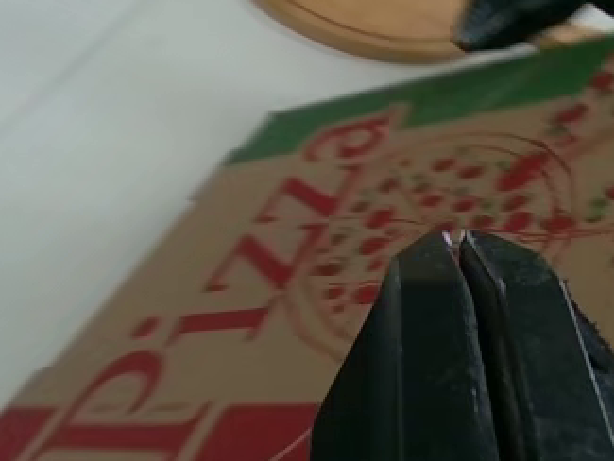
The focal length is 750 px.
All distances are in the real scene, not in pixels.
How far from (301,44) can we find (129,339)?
0.873 feet

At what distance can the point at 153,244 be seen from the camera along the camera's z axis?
0.313 m

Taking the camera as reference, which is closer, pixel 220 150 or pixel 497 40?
pixel 497 40

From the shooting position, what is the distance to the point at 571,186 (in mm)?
171

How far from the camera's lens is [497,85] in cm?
22.9

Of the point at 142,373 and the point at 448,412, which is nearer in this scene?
the point at 448,412

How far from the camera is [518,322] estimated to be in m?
0.070

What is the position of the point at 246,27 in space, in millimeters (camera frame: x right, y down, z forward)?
(-35, -120, 445)

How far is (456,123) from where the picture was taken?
0.227 meters

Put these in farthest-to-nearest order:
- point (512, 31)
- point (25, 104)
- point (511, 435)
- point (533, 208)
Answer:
point (25, 104), point (512, 31), point (533, 208), point (511, 435)

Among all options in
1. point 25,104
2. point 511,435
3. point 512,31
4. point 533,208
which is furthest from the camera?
point 25,104

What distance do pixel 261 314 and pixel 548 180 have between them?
0.272ft

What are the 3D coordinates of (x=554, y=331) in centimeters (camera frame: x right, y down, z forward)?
(2.3, 1.0, 7.0)

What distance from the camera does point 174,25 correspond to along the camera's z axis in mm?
430

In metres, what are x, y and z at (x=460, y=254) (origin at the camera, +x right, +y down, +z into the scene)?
(0.018, 0.003, 0.088)

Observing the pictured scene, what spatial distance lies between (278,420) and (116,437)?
0.048 metres

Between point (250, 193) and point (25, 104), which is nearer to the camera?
point (250, 193)

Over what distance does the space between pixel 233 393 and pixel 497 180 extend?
8.4 cm

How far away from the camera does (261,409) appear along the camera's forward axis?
0.167m

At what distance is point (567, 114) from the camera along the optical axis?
19.6cm

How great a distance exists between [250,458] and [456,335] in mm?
96

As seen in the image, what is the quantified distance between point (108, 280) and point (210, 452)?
0.482 ft

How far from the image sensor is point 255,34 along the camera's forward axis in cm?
44.2
